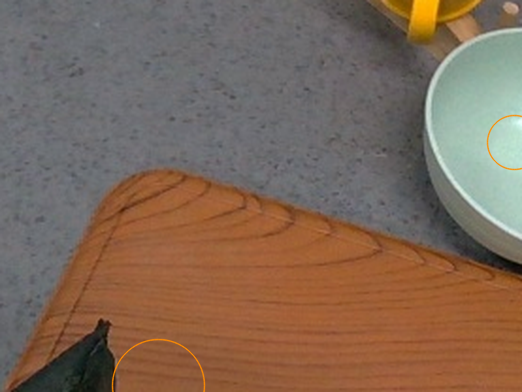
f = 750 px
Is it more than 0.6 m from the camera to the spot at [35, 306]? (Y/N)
N.
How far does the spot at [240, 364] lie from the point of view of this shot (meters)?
0.329 m.
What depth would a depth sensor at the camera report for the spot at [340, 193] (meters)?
0.394 m.
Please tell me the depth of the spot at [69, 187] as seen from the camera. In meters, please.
0.385 m.
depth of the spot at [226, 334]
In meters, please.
0.336 m.
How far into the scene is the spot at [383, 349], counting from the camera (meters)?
0.336 m.
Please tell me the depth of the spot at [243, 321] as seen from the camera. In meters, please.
0.340 m.
